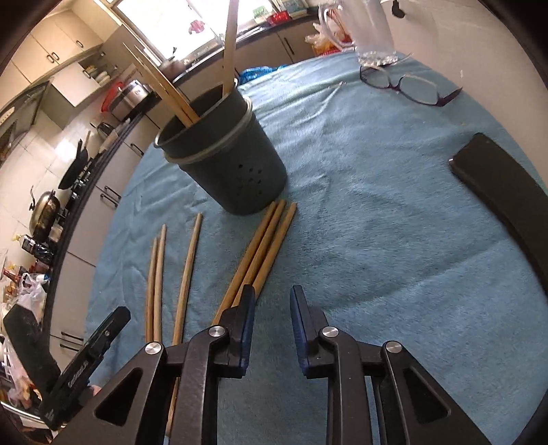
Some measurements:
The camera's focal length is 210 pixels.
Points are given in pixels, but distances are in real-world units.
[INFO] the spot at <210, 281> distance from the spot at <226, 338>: 10.6 cm.
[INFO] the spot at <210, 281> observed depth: 17.7 cm.
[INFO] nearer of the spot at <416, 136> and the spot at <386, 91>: The spot at <416, 136>.
